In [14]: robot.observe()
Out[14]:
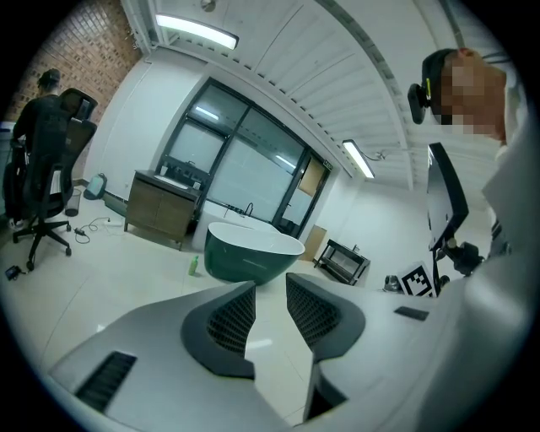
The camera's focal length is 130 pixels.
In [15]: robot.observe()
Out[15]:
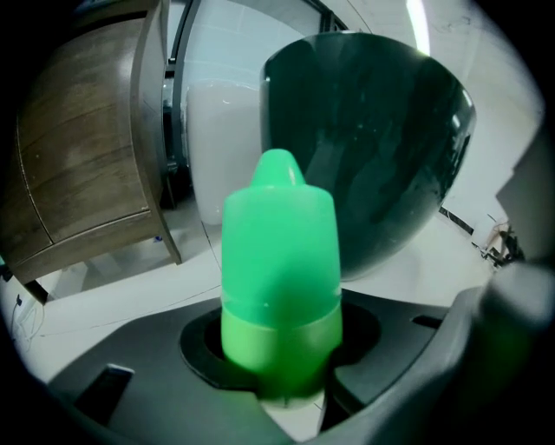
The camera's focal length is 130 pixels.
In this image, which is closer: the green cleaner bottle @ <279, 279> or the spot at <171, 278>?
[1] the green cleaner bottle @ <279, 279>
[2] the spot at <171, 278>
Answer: [1]
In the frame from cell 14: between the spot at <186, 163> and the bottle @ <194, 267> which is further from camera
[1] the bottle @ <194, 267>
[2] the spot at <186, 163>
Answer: [2]
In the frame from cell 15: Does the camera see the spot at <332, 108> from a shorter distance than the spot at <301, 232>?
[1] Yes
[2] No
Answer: [2]
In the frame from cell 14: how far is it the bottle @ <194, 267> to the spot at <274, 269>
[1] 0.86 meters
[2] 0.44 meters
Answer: [1]
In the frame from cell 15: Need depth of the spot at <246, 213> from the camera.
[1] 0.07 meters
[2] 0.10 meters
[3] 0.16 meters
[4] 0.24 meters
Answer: [1]
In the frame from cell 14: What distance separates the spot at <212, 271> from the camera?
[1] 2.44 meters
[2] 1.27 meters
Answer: [2]
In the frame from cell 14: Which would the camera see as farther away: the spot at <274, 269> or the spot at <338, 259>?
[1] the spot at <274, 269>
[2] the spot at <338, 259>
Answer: [2]
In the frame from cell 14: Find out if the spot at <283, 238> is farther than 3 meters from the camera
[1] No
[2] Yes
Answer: [1]
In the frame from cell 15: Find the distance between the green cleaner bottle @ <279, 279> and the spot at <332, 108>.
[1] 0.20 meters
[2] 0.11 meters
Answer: [1]
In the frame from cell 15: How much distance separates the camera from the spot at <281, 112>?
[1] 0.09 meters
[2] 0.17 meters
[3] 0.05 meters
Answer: [2]
